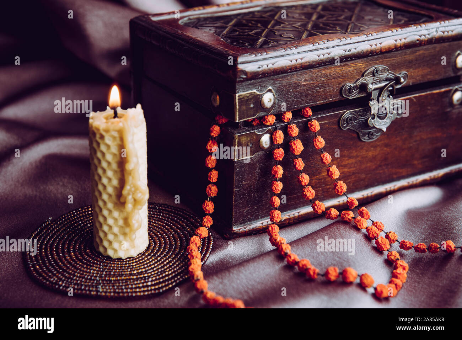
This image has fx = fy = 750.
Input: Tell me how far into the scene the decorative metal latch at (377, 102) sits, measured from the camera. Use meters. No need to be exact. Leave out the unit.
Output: 0.54
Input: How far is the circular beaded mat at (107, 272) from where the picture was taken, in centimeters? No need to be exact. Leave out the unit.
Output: 47
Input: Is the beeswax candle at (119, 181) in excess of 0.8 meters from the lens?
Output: No.
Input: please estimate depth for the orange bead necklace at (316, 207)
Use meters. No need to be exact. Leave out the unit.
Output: 0.52
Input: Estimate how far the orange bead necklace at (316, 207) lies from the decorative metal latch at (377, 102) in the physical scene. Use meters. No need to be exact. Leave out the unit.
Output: 0.09
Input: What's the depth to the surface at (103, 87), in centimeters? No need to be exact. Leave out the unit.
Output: 67
